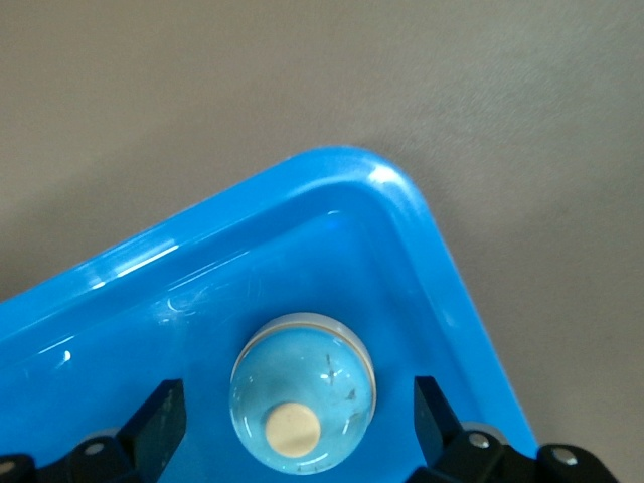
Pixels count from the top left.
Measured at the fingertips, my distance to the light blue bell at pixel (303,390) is 1.6 centimetres.
